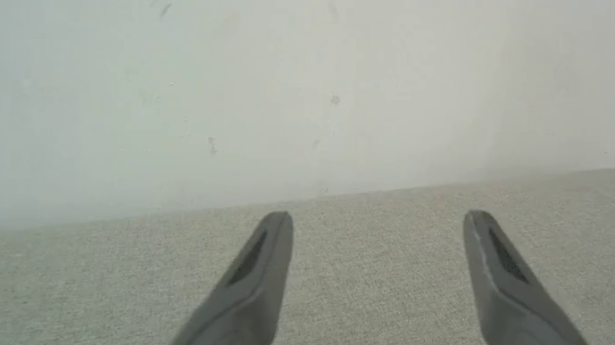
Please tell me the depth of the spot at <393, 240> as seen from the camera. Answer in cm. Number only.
29.8
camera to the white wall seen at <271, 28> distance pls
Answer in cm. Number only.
42.1
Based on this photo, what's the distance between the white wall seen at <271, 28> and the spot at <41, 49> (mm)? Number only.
185
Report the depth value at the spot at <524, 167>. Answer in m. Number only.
0.583
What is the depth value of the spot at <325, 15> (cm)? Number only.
42.5
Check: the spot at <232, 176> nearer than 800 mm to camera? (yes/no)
yes
